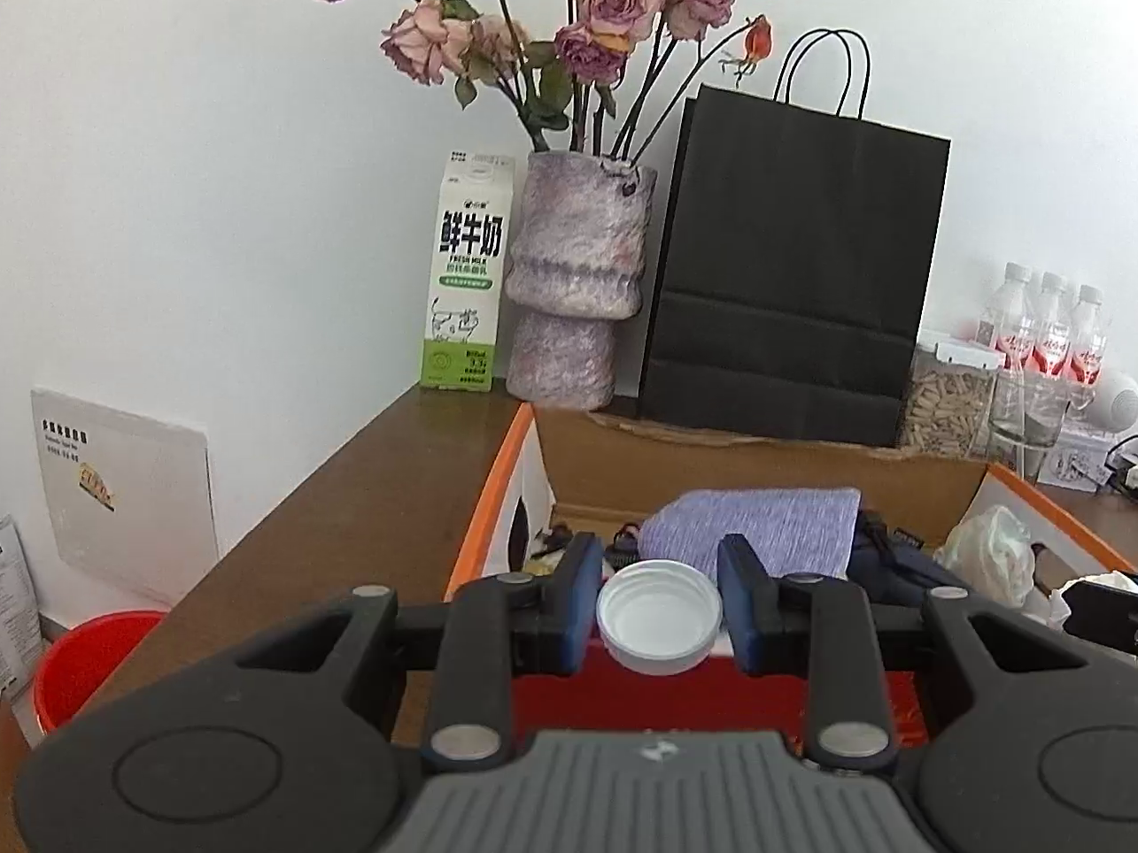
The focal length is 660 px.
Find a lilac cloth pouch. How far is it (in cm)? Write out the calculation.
Pixel: (797, 530)
Endpoints: (638, 537), (852, 532)
Size in the image = √((852 − 638)² + (537 − 532)²) = 214 px
True size ≈ 9.7 cm
Depth = focal length × true size / size in the image = 660 × 9.7 / 214 = 29.9 cm
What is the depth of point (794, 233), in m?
0.596
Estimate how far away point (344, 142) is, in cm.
65.9
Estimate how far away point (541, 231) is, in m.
0.581
